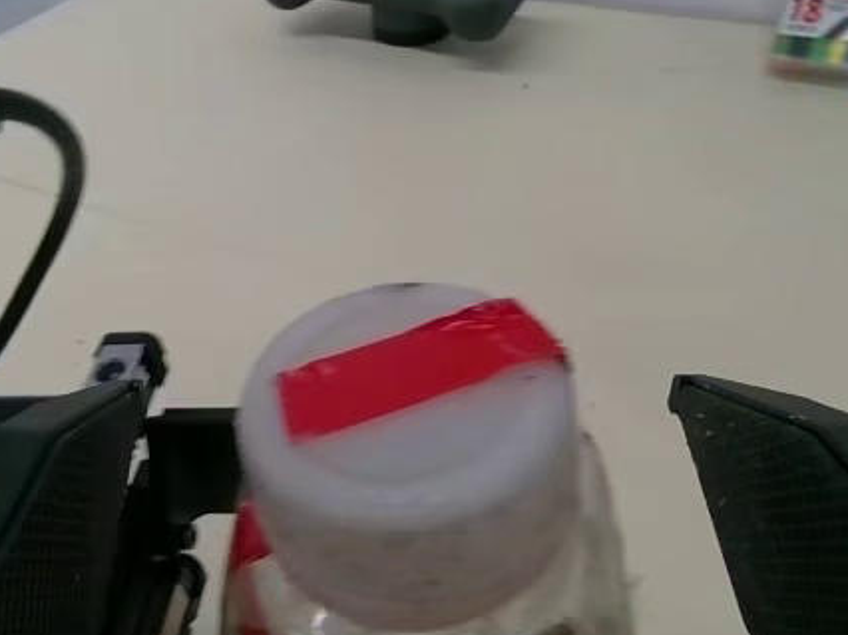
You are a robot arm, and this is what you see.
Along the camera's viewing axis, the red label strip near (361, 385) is 10.0 centimeters out.
